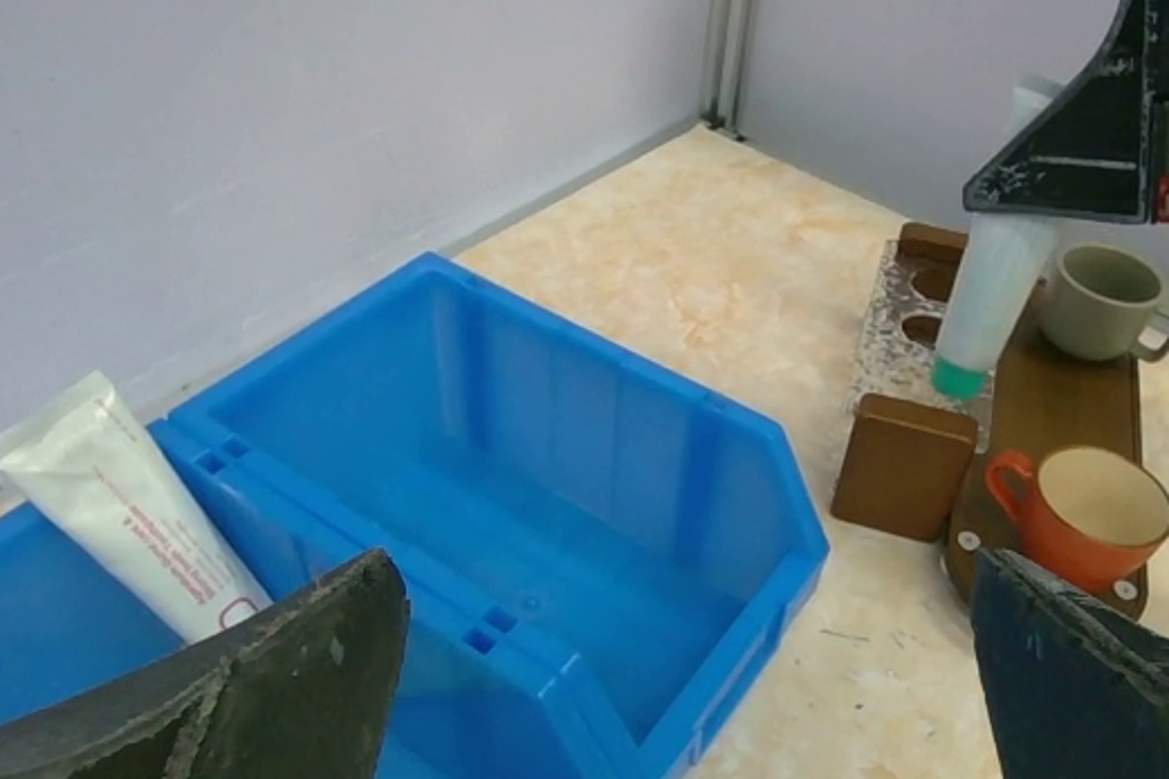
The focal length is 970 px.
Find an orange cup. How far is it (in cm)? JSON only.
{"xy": [1089, 506], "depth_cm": 43.9}
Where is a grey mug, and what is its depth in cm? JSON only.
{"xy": [1102, 301], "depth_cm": 56.3}
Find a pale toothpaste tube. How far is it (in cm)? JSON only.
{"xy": [79, 459], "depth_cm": 34.9}
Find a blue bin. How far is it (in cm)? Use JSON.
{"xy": [582, 499], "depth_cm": 50.8}
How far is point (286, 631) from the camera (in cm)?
10.8
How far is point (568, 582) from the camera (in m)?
0.481
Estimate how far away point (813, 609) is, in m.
0.487
